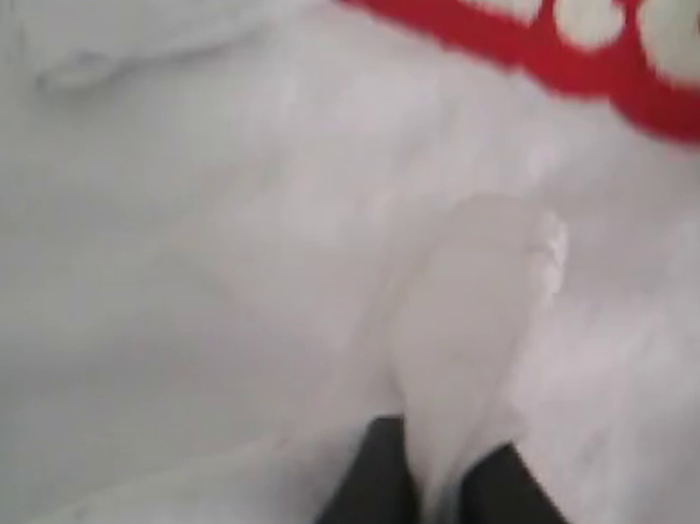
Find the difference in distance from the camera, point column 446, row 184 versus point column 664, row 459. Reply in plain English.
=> Along the optical axis, point column 446, row 184 is offset behind point column 664, row 459 by 43mm.
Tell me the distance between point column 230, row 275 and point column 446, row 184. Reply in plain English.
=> Going straight from point column 230, row 275 to point column 446, row 184 covers 73mm.
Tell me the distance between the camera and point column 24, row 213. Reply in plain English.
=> From the look of it, point column 24, row 213 is 325mm from the camera.
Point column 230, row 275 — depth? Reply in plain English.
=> Point column 230, row 275 lies at roughly 280mm from the camera.
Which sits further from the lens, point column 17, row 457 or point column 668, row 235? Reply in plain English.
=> Between point column 668, row 235 and point column 17, row 457, the greater distance from the camera belongs to point column 17, row 457.
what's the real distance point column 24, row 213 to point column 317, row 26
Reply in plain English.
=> The estimated distance from point column 317, row 26 to point column 24, row 213 is 123mm.
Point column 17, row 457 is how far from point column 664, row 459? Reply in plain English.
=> The straight-line distance between point column 664, row 459 and point column 17, row 457 is 199mm.
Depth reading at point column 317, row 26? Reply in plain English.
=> The camera sees point column 317, row 26 at a depth of 291mm.
